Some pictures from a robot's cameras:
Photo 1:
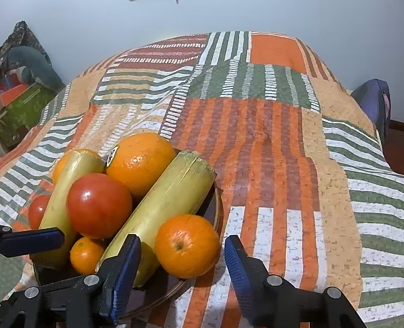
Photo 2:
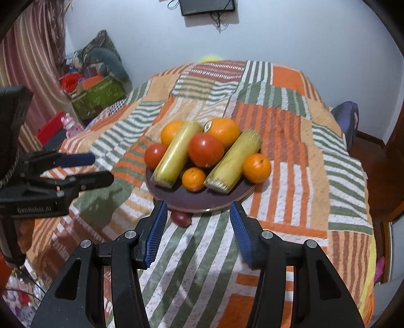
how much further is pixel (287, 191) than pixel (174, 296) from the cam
~6.6 cm
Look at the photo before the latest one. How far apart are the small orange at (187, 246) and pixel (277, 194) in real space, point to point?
~10.0 cm
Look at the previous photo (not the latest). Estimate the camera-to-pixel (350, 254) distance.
~11.4 cm
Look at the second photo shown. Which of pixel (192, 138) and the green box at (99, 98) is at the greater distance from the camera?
the green box at (99, 98)
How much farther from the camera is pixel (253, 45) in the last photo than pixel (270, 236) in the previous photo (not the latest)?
70.2 cm
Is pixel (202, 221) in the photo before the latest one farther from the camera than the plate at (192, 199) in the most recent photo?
no
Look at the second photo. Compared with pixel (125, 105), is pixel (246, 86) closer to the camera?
yes
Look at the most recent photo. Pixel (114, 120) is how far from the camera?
~42.5 cm
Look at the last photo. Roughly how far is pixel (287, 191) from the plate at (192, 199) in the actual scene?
~13.4 cm
